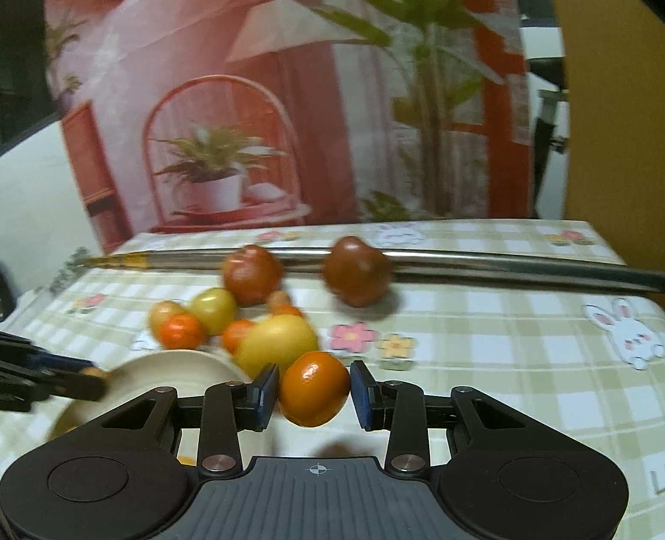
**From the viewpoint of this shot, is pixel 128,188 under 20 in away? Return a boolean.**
false

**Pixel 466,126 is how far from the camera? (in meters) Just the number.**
0.58

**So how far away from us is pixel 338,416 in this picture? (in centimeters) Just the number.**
21

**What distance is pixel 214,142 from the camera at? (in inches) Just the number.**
27

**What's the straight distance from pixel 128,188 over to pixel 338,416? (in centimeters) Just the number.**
90

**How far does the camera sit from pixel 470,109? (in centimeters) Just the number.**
56

